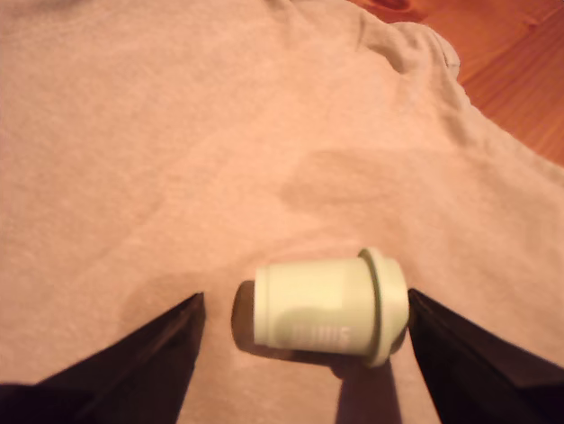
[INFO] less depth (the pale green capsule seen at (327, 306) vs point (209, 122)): The pale green capsule seen at (327, 306)
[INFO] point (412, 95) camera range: 20cm
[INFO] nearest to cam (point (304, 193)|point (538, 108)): Point (304, 193)
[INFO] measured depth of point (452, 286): 16cm
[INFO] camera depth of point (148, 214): 14cm
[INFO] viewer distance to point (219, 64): 18cm
